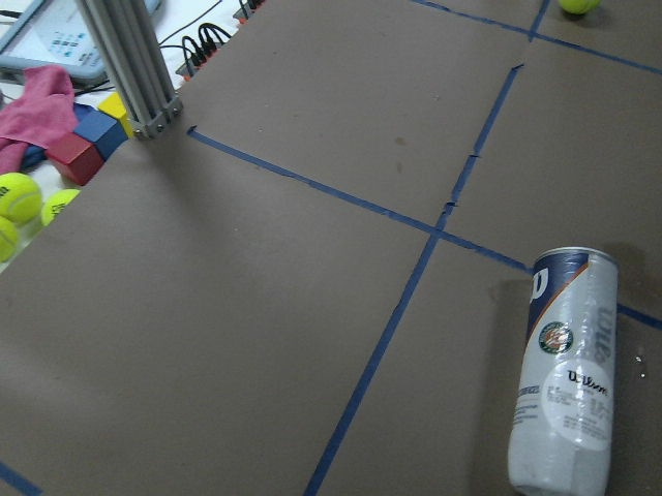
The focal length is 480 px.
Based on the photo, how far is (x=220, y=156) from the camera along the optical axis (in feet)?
2.006

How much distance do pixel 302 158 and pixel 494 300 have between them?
0.940 ft

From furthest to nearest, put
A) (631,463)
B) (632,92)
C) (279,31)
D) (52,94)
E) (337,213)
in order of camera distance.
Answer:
(52,94)
(279,31)
(632,92)
(337,213)
(631,463)

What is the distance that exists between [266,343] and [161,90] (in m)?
0.351

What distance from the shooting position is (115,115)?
76.7 centimetres

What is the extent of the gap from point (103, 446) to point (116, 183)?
1.017 feet

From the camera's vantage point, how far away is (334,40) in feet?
2.380

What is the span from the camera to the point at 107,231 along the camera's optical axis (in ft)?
1.824

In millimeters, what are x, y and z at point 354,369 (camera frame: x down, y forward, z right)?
(115, 468, 22)

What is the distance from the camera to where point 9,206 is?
678mm

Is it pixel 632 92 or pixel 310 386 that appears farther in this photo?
pixel 632 92

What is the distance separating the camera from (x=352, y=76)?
0.683 m

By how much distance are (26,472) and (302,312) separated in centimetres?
28.6

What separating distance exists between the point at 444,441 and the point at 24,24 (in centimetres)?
103.8

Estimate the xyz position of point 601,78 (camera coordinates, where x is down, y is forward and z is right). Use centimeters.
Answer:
(-24.2, 67.0, 37.7)

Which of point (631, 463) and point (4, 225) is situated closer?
point (631, 463)

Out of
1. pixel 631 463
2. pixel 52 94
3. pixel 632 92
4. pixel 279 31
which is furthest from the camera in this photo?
pixel 52 94

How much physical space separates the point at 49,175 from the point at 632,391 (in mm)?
826

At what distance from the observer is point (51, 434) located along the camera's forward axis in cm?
44.2

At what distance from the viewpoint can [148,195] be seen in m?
0.582

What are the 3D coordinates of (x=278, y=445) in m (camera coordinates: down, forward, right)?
(0.176, 0.434, -0.047)

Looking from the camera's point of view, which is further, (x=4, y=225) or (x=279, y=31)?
(x=279, y=31)

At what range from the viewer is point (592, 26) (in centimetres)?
72.8
